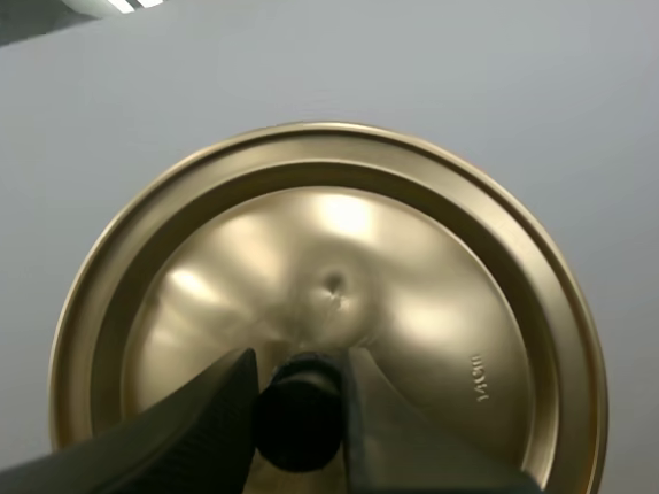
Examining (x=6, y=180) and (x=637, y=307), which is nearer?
(x=637, y=307)

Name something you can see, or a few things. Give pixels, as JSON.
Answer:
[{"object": "lid", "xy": [455, 278]}]

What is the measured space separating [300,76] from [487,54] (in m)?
0.146

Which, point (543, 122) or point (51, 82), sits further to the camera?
point (51, 82)

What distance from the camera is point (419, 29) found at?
1.140 feet

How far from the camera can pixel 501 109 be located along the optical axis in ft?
1.073

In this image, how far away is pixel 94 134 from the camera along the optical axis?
38.2cm

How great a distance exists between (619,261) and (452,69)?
0.603ft

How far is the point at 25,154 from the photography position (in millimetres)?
390

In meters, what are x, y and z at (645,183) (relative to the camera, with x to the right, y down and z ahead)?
(0.219, -0.044, 0.299)

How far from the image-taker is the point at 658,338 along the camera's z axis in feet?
0.926

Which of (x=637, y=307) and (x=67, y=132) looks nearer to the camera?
(x=637, y=307)

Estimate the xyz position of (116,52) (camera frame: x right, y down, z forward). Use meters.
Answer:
(-0.183, -0.167, 0.390)

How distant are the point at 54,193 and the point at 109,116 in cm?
7.9

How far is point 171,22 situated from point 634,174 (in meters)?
0.384

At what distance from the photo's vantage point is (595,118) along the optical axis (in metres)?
0.313

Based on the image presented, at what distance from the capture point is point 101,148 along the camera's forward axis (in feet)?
1.245

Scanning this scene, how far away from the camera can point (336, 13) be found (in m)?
0.361
